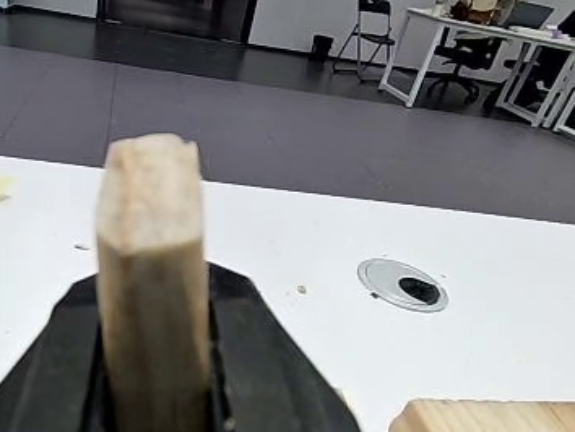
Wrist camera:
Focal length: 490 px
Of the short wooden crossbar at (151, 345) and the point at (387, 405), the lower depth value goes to the short wooden crossbar at (151, 345).
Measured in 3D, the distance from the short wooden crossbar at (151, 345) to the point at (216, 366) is 1.1 centimetres.
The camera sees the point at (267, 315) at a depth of 7.3 centimetres.
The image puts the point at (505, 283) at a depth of 40.3 centimetres.
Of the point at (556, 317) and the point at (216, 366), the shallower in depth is the point at (216, 366).
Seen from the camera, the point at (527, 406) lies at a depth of 22.3 centimetres.
